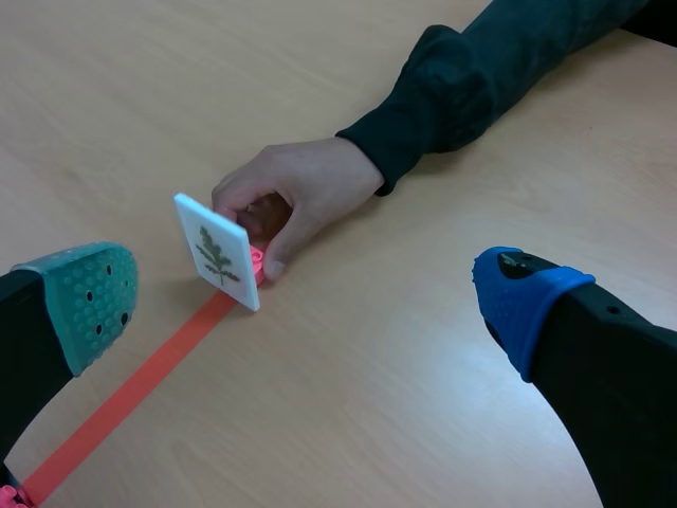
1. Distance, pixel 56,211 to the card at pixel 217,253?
20 centimeters
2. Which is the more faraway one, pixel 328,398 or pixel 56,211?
Pixel 56,211
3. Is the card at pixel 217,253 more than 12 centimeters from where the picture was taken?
Yes
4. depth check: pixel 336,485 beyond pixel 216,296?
No
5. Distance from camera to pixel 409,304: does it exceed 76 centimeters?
No
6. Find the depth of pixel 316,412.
29 centimeters
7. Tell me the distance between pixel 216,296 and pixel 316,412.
12 centimeters
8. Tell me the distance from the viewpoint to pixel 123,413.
29 centimeters
